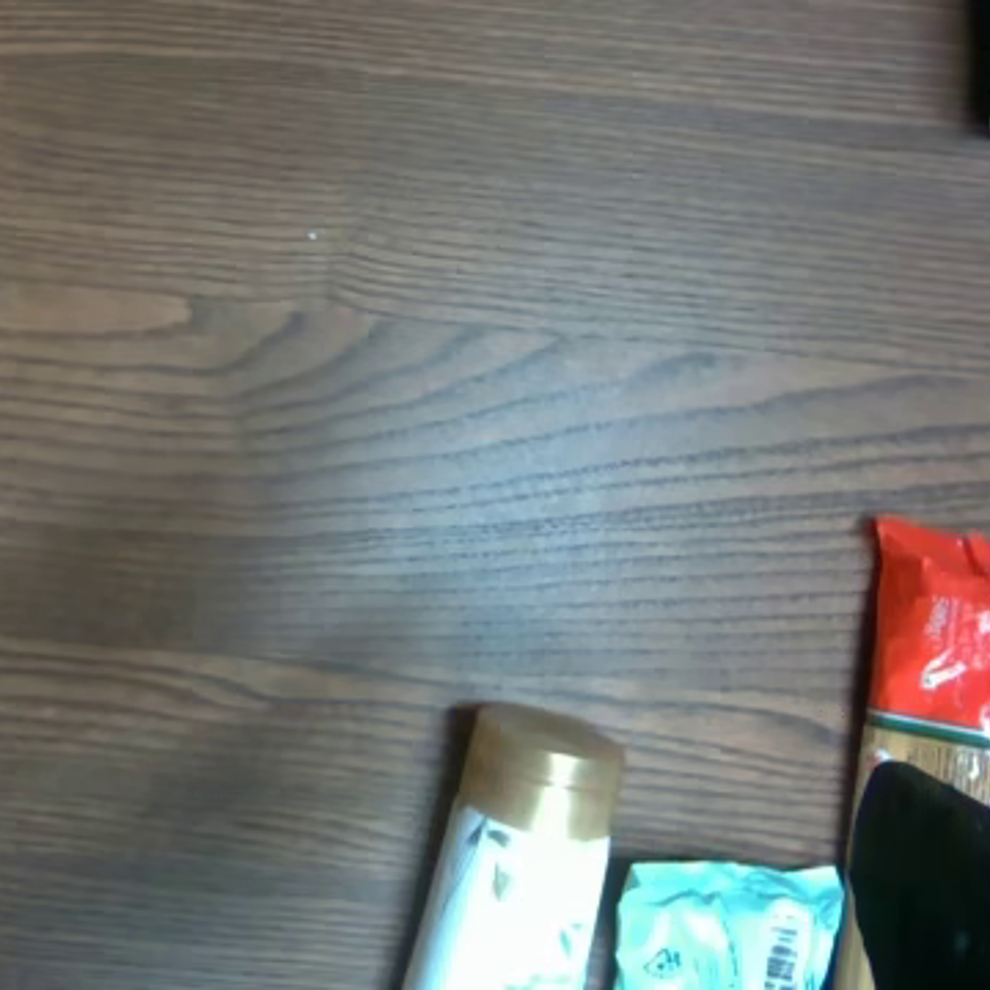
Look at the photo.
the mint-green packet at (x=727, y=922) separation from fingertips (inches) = 9.5
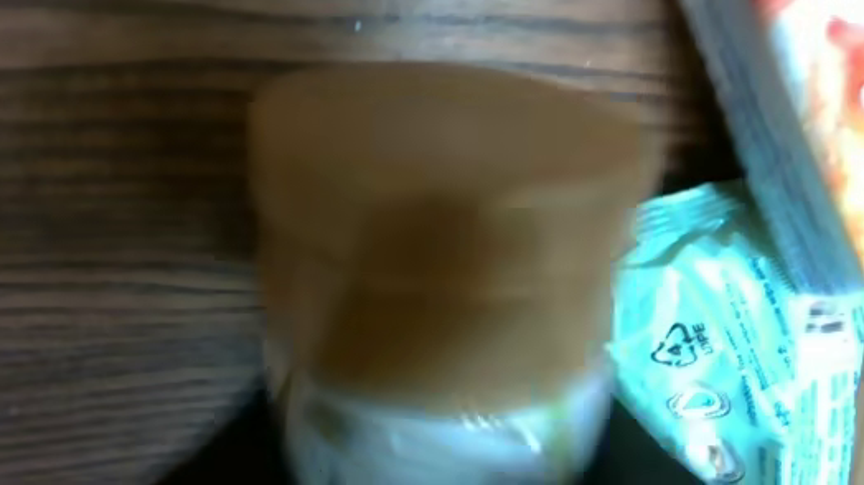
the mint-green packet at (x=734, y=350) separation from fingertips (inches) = 2.7
